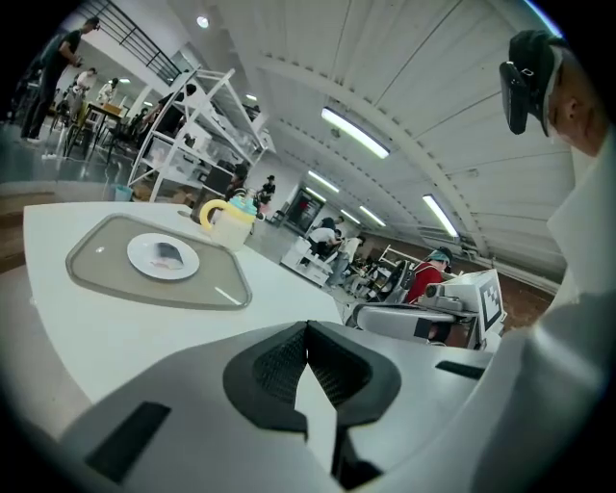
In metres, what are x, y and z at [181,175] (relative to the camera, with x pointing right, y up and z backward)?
(-1.518, 0.858, -1.319)

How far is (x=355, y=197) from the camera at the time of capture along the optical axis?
4.74 m

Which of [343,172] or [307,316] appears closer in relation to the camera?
[307,316]

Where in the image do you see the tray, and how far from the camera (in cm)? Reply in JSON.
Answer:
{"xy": [217, 289], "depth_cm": 27.3}

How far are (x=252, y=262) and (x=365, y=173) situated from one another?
13.071 feet

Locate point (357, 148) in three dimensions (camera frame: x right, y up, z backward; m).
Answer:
(1.078, 2.128, -2.712)

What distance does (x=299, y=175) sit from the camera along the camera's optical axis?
4873 millimetres

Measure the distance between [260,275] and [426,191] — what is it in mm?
3451

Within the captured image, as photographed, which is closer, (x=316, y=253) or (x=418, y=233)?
(x=316, y=253)

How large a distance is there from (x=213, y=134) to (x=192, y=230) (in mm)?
2359

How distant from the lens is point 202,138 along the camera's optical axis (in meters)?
1.67

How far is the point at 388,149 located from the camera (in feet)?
5.93

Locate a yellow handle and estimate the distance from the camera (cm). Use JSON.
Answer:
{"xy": [205, 213], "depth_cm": 39.7}

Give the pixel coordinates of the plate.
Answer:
(144, 263)

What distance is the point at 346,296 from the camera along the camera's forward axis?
11.101 ft

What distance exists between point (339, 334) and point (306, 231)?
4586mm

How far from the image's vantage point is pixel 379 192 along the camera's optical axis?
3.69 meters

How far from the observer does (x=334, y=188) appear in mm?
4601

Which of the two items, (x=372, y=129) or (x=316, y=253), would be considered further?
(x=316, y=253)

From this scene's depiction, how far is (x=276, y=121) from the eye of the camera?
3151 millimetres
